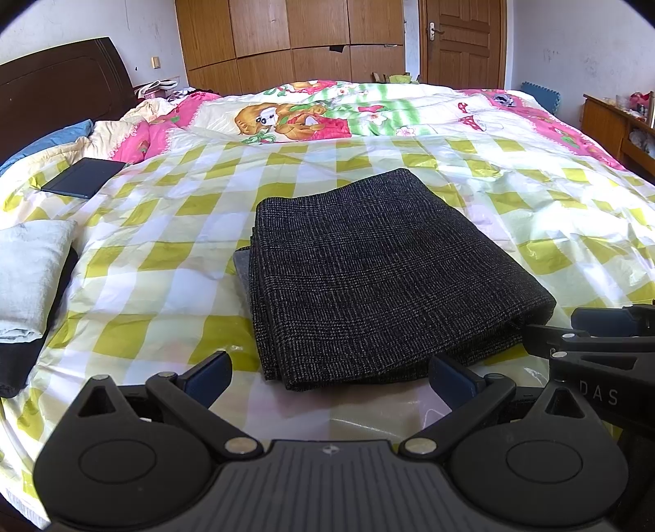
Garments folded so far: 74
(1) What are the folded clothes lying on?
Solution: A bed with a checked cover
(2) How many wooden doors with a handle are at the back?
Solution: There is one wooden door with a handle.
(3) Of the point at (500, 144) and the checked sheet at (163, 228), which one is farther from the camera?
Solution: point at (500, 144)
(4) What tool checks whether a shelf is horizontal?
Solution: A spirit level
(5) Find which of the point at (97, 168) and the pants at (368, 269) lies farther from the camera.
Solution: point at (97, 168)
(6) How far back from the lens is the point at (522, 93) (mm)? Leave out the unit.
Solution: 1052
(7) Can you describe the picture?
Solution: A black gripper is in front of a folded dark garment on a bed with a yellow-green and white checked cover, with wooden cabinets and a door behind.
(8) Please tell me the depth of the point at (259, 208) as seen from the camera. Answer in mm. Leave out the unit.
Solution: 266
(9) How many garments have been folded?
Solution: 74 garments
